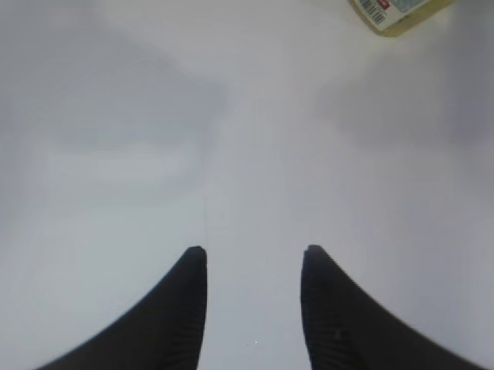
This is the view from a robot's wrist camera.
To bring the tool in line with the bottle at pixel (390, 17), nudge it right.
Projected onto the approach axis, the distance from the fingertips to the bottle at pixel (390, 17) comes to 15.0 centimeters.
